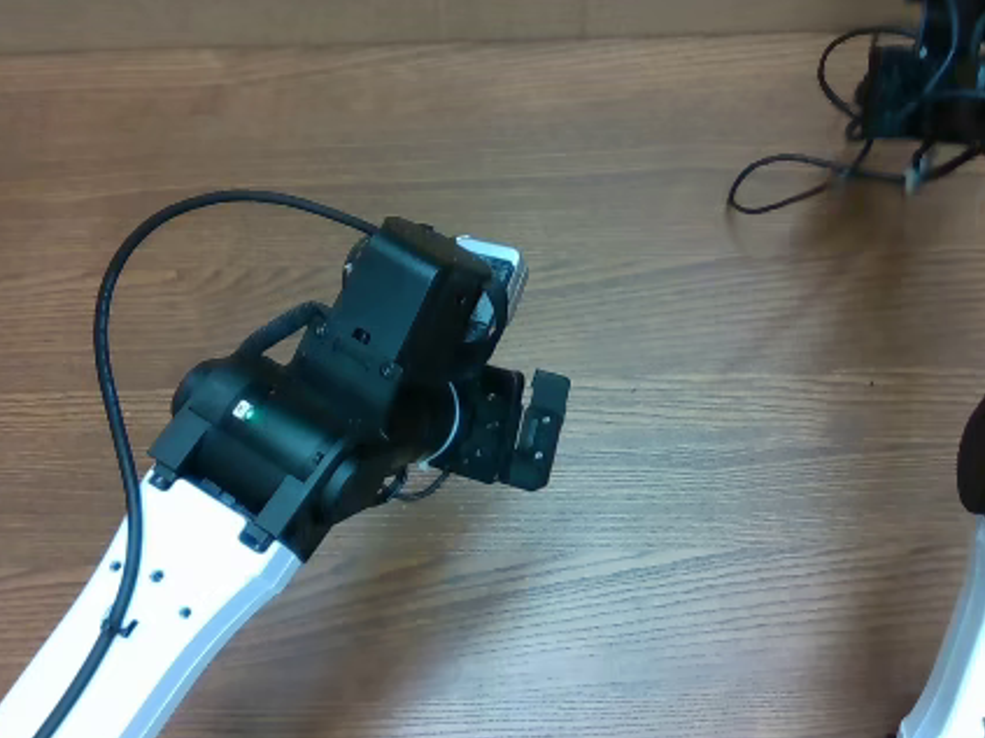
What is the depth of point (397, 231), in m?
0.465
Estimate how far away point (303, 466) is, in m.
0.421
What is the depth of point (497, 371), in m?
0.581
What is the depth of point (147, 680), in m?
0.400
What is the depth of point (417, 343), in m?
0.487
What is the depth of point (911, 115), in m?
0.812
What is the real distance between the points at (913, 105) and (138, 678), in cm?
69.1
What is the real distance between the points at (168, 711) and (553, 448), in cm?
25.3
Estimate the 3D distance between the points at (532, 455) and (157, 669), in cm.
25.7
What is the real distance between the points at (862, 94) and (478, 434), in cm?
53.3
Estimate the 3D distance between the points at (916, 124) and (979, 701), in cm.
43.5
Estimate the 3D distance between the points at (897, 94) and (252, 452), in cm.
62.5
